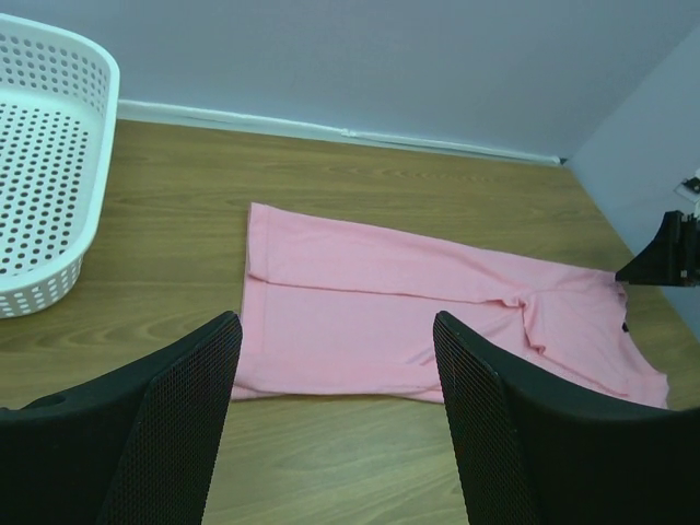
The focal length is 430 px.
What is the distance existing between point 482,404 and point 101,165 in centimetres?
41.1

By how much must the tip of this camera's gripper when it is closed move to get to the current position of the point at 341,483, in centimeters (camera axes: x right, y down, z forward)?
(-0.5, 18.0, 23.8)

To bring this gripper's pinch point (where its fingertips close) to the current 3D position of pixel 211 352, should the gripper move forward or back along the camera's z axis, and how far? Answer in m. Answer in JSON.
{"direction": "back", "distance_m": 0.029}

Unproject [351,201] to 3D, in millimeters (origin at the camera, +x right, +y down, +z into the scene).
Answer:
(-2, -96, 616)

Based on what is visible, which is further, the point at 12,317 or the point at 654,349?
the point at 654,349

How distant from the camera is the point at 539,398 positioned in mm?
76

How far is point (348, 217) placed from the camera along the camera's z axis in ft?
1.954

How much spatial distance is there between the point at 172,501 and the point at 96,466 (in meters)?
0.035

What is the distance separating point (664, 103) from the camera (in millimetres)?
790

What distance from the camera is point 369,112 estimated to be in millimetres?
719

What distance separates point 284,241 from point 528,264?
38.8 cm

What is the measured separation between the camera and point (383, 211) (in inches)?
24.74

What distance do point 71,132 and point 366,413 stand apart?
0.467 m

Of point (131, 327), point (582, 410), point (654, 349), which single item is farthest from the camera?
point (654, 349)

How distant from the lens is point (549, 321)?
614 mm

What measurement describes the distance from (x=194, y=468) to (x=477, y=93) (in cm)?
78.5

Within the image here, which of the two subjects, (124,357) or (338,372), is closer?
(124,357)

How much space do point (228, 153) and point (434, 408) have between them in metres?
0.421

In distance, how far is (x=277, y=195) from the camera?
1.872ft

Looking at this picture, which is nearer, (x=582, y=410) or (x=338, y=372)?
(x=582, y=410)

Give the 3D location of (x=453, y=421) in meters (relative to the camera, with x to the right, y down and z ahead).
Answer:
(0.030, 0.045, 0.127)

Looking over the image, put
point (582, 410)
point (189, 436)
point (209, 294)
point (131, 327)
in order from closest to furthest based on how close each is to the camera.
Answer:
point (582, 410), point (189, 436), point (131, 327), point (209, 294)

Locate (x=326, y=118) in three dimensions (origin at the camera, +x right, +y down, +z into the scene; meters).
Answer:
(-0.044, -0.247, 0.703)

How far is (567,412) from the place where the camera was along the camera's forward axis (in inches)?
2.53

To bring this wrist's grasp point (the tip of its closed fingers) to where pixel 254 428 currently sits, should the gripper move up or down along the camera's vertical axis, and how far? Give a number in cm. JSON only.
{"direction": "down", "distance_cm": 12.9}

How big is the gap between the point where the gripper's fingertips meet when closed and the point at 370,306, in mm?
368

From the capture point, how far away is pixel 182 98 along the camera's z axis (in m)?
0.603
